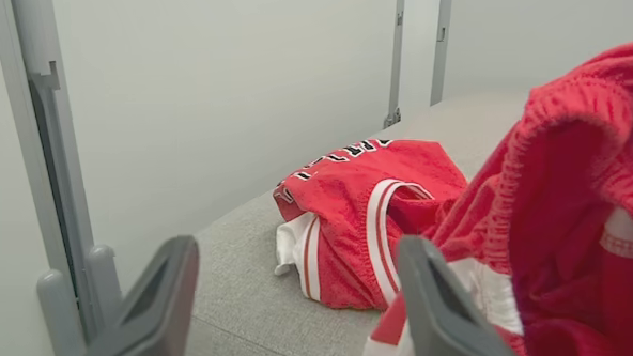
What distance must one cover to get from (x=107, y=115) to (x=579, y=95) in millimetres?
683

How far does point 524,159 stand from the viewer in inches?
5.69

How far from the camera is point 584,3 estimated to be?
115.3cm

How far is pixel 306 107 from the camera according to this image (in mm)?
1162

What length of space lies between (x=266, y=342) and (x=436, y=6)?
114.9 centimetres

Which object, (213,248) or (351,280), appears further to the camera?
(213,248)

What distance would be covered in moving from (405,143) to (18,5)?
467 millimetres

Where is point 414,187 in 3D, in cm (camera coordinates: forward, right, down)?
(40.2, 7.5, 0.8)

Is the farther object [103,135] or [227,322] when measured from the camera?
[103,135]

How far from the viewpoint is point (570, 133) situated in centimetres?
14.8

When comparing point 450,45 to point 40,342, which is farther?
point 450,45

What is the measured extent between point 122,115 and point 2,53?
0.598 feet

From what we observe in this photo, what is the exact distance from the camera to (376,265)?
38.5 centimetres

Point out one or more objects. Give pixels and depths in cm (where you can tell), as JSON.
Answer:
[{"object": "shorts", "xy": [626, 274]}, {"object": "jersey", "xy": [357, 215], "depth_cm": 39.9}]

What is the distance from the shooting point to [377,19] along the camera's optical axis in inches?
53.75

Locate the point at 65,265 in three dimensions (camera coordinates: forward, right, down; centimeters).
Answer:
(70.1, -34.0, 11.9)

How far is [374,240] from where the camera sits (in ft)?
1.28

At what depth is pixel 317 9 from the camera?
112.5 centimetres
